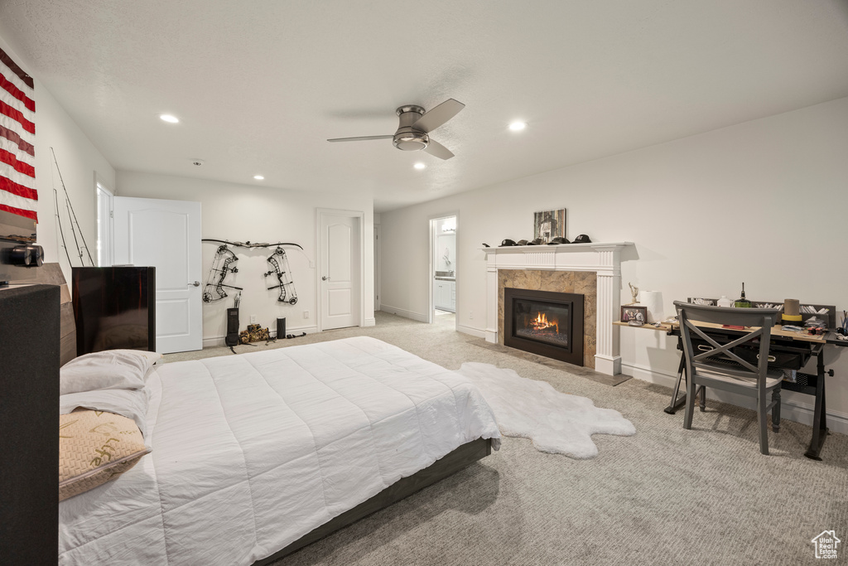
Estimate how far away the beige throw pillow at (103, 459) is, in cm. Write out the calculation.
Edge pixels: (59, 449), (150, 449)
Real size ≈ 29.5 cm
Apparent size = 150 - 59 = 91 px
Focal length ≈ 350 px
Distance = focal length × real size / apparent size = 350 × 29.5 / 91 = 113.5 cm
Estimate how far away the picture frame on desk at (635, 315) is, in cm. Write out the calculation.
Edge pixels: (620, 314), (647, 314)
Real size ≈ 27.0 cm
Apparent size = 647 - 620 = 27 px
Distance = focal length × real size / apparent size = 350 × 27.0 / 27 = 350.0 cm
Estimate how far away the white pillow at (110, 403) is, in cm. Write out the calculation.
Edge pixels: (59, 405), (146, 412)
Real size ≈ 34.3 cm
Apparent size = √((146 - 59)² + (412 - 405)²) = 87 px
Distance = focal length × real size / apparent size = 350 × 34.3 / 87 = 138.0 cm
